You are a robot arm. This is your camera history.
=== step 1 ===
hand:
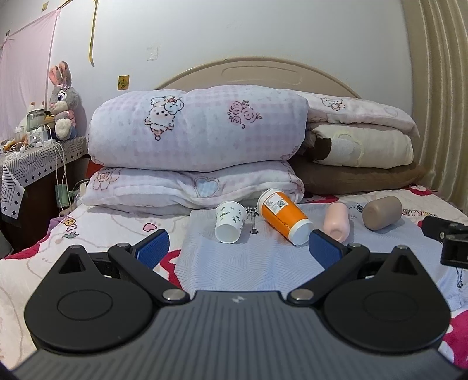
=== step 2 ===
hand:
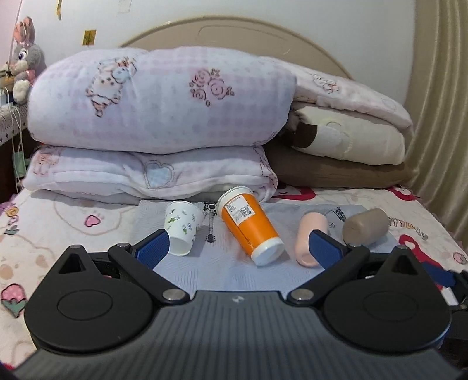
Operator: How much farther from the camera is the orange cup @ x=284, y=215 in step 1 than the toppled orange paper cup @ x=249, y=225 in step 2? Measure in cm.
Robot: 8.9 cm
